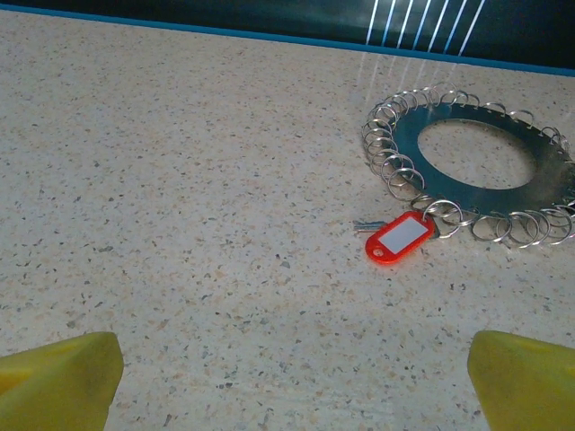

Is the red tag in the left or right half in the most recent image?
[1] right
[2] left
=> [1] right
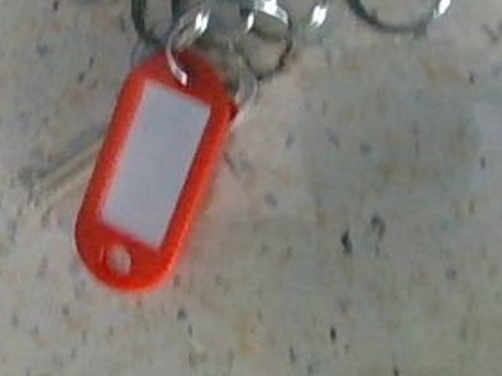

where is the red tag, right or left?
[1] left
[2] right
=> [1] left
